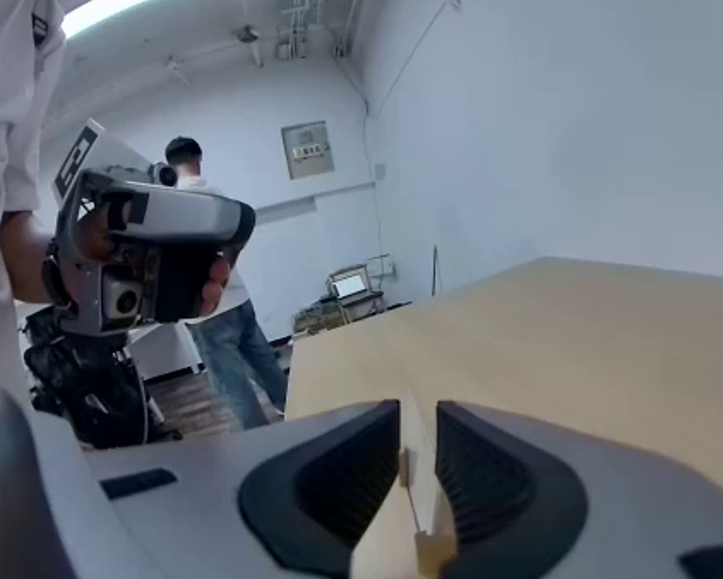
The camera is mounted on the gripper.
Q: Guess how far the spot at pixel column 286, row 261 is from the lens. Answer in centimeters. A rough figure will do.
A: 272 cm, roughly.
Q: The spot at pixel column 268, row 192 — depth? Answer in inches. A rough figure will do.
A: Approximately 98 in.
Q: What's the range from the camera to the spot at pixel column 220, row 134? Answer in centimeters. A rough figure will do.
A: About 228 cm from the camera.
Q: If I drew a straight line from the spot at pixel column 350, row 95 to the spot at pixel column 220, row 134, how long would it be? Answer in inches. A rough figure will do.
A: Roughly 54 in in a straight line.
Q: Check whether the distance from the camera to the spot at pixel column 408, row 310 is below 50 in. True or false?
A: True.
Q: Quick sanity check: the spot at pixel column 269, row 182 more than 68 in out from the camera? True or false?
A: True.
